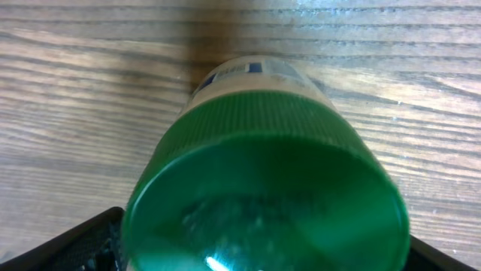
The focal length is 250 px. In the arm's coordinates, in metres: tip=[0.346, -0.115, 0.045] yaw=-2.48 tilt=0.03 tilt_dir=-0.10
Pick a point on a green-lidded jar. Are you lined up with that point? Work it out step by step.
Green-lidded jar: pixel (266, 194)
Spot straight below the gripper: (242, 155)
Offset right in the image ≈ 0.007 m
Offset up in the image ≈ 0.039 m (measured in the arm's xy plane; from this camera angle, the point appears below the landing spot)
Image right, in the arm's axes = (cos(yaw), sin(yaw)) = (cos(-2.48), sin(-2.48)) = (-0.789, -0.614)
Image up, in the arm's axes = (-sin(yaw), cos(yaw)) = (0.614, -0.789)
Move = offset right · image right + offset up · image up = 0.007 · (-0.789, -0.614) + 0.039 · (0.614, -0.789) = (0.018, -0.035) m
Goal = tip + move = (0.346, -0.115) + (0.018, -0.035) = (0.364, -0.150) m
Distance to move = √(0.018² + (-0.035)²) = 0.039 m
Lined up (within 0.02 m)? 0.039 ≥ 0.02, so no
